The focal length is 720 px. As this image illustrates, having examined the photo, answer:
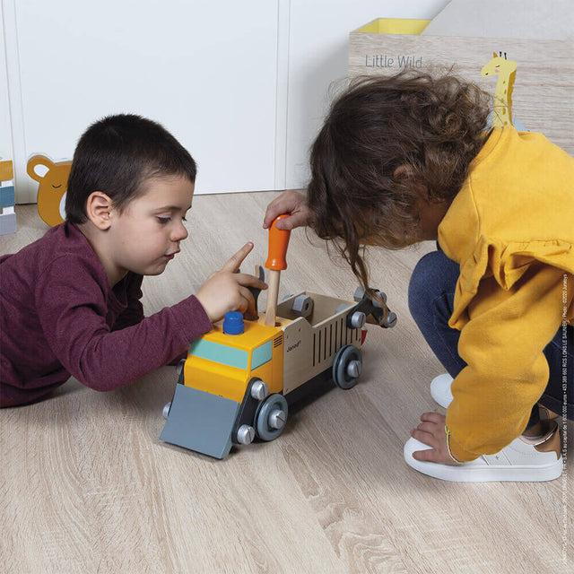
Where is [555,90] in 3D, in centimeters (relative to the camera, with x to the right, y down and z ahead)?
(66, -48, 176)

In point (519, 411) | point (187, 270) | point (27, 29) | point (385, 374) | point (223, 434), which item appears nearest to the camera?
point (519, 411)

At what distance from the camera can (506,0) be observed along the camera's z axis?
1.95 m

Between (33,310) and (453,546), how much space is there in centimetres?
61

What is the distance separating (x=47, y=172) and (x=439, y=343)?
1.18 metres

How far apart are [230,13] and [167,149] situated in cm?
111

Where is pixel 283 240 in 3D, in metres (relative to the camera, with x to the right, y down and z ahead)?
(0.00, -0.06, 0.94)

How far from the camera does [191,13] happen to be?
189cm

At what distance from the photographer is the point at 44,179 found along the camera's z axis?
172 centimetres

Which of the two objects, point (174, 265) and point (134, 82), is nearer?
point (174, 265)

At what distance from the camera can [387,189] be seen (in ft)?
2.42

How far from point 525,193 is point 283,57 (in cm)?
146

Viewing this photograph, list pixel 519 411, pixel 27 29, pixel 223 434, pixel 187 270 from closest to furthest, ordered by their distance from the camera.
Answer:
pixel 519 411, pixel 223 434, pixel 187 270, pixel 27 29

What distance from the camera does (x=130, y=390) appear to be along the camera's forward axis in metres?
1.07

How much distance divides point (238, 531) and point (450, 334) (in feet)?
1.12

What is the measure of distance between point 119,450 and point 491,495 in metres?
0.47

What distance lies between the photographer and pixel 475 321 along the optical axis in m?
0.69

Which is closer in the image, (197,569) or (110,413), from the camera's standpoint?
(197,569)

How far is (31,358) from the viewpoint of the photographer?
3.23 feet

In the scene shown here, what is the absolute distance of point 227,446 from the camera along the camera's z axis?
881 mm

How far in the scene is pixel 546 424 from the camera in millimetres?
913

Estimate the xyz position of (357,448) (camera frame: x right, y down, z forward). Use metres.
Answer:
(0.09, 0.21, 0.94)

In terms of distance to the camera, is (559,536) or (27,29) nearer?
(559,536)
